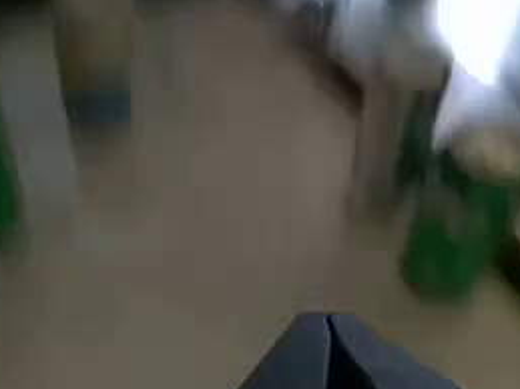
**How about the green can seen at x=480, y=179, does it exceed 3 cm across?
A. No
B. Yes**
B

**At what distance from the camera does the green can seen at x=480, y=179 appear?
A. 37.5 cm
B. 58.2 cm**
A

